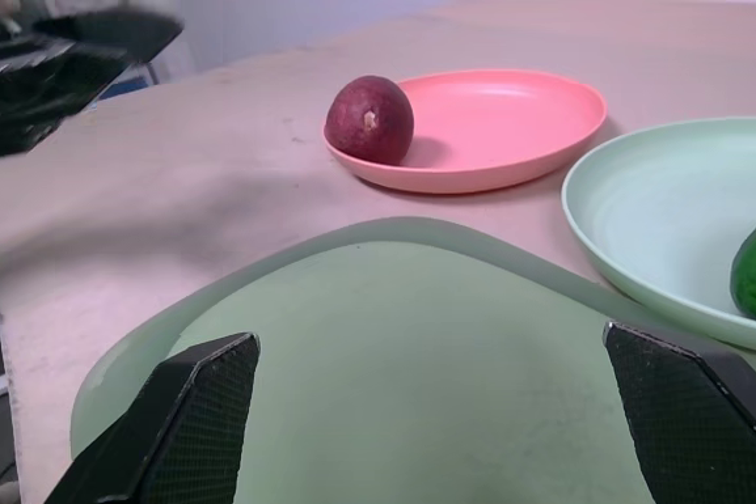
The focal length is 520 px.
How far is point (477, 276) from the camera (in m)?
0.243
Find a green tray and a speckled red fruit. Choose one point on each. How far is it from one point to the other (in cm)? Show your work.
Green tray: pixel (440, 477), depth ~ 16.7 cm
Speckled red fruit: pixel (368, 127), depth ~ 32.6 cm
Offset in the image plane ~ 17.3 cm
Depth offset = 32.6 - 16.7 = 15.9 cm
Straight-line distance = sqrt(offset in the image plane**2 + depth offset**2) = sqrt(17.3**2 + 15.9**2) = 23.5 cm
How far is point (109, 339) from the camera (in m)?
0.252
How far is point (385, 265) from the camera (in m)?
0.261
